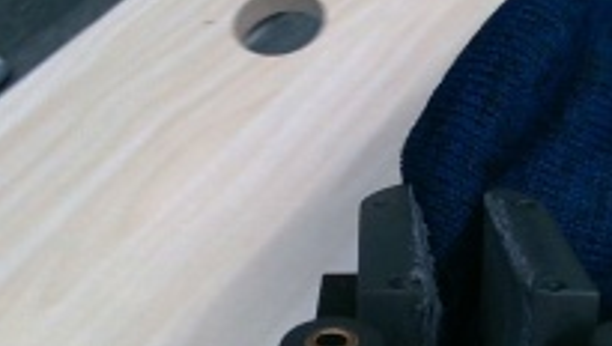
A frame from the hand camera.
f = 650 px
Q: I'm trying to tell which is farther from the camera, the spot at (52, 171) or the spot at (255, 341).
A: The spot at (52, 171) is the farther one.
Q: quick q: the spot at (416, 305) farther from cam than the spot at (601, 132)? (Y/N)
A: N
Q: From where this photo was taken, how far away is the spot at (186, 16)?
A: Estimated at 37.9 cm.
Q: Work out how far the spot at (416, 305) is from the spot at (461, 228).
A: Around 2.6 cm.
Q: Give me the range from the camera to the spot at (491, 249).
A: 9.1 cm from the camera.
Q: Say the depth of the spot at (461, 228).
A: Somewhere near 9.9 cm.
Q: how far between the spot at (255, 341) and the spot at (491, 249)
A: About 19.3 cm, straight-line.
